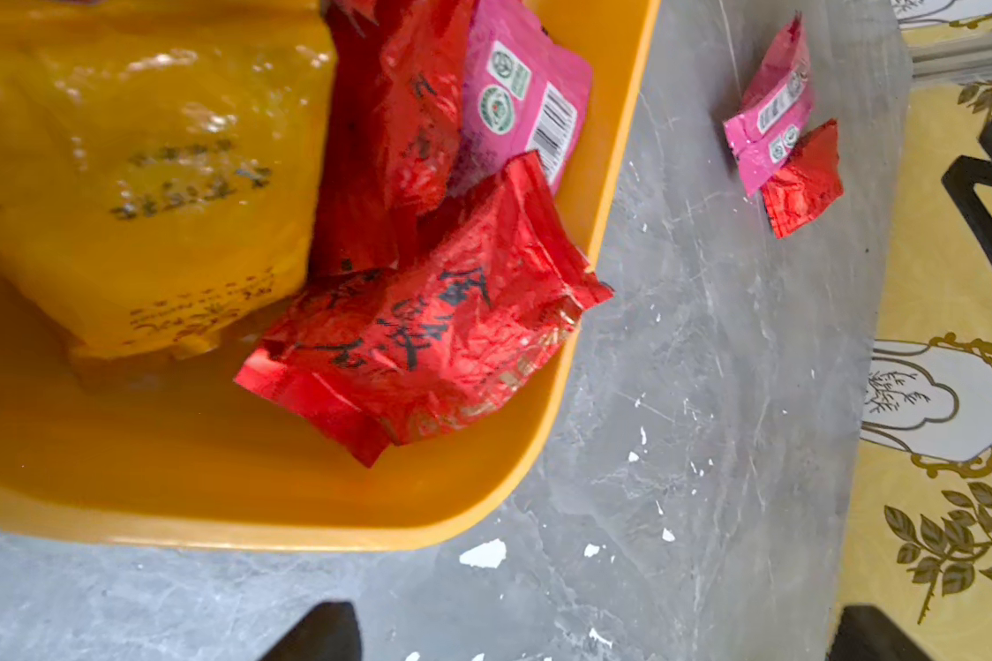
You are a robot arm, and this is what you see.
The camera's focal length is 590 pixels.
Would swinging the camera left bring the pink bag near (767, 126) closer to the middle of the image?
no

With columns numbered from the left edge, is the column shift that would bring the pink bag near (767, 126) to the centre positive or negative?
negative

